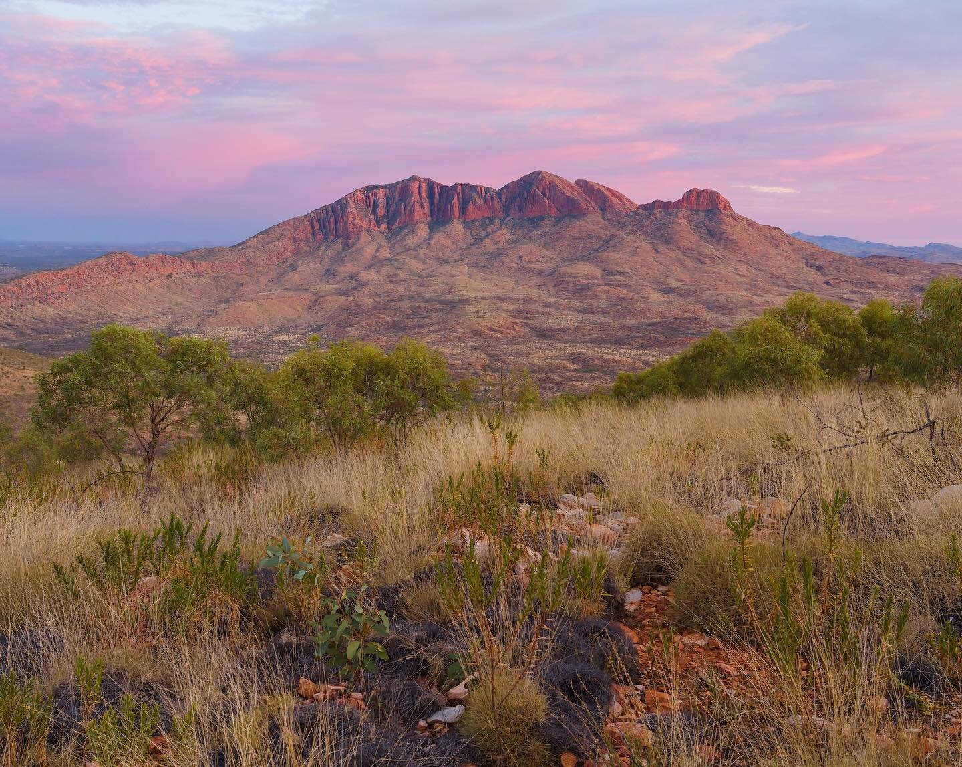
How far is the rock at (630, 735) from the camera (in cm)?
202.0
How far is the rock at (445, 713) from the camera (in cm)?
224.8
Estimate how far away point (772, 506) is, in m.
3.935
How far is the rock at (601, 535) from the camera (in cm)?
377.9
